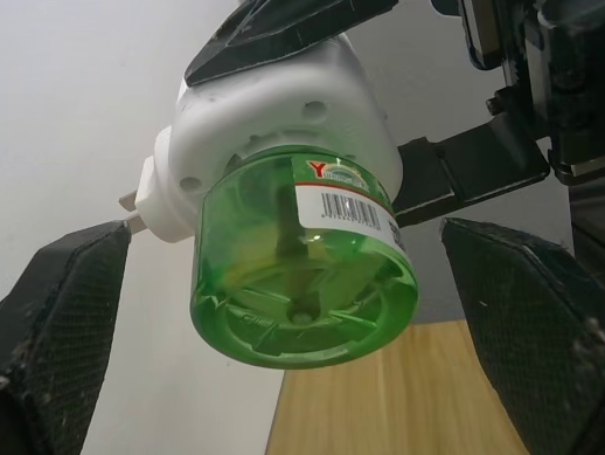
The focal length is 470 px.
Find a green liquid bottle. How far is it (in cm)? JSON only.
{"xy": [304, 282], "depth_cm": 8.7}
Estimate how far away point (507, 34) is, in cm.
11.6
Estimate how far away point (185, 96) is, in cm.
11.2
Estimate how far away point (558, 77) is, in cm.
9.8
